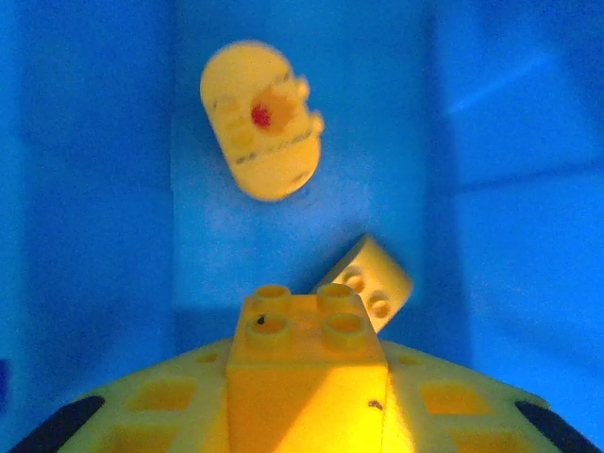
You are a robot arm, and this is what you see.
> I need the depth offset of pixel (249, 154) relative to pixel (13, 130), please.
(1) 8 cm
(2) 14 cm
1
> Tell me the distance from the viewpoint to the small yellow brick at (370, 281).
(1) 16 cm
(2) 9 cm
1
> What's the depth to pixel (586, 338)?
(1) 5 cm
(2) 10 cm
2
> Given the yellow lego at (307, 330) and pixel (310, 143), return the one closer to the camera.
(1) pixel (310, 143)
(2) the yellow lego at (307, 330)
2
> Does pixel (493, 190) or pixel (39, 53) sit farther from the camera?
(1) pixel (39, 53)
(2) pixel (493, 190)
2
